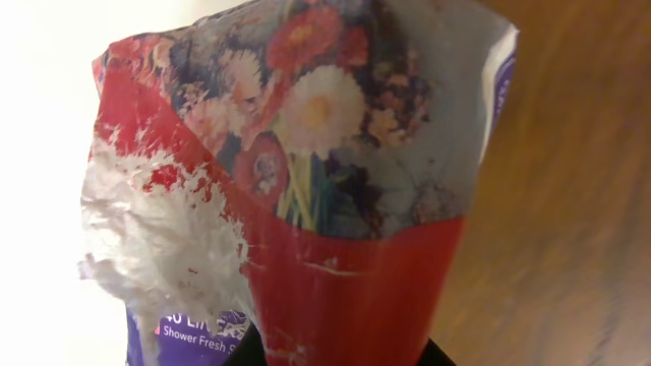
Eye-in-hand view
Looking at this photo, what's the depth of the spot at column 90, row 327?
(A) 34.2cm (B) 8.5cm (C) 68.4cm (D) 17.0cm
A
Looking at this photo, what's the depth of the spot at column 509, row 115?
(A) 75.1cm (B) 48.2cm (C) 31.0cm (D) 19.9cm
D
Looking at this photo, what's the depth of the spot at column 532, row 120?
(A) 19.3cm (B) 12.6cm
A
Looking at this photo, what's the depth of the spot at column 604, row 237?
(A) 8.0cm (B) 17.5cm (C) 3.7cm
B
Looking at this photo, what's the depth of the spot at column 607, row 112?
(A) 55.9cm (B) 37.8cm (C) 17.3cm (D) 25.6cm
C
